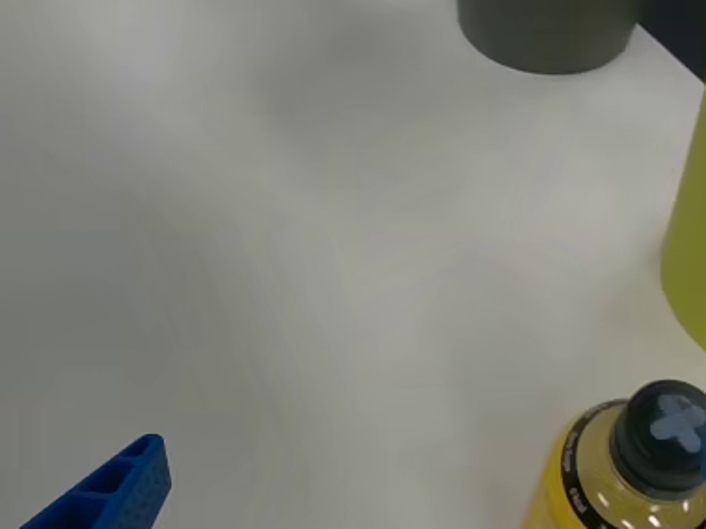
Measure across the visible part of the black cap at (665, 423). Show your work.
Real size ≈ 3.4 cm
Opposite edges: (646, 493), (678, 382)
Size in pixels = sqrt((678 - 646)^2 + (493 - 382)^2) = 116 px
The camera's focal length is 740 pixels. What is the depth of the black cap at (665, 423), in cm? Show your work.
Depth = focal length * real size / size in pixels = 740 * 3.4 / 116 = 21.7 cm
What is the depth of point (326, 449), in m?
0.418
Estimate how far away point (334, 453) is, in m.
0.416
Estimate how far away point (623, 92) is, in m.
0.601
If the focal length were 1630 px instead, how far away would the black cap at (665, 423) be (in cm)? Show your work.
Depth = focal length * real size / size in pixels = 1630 * 3.4 / 116 = 47.8 cm
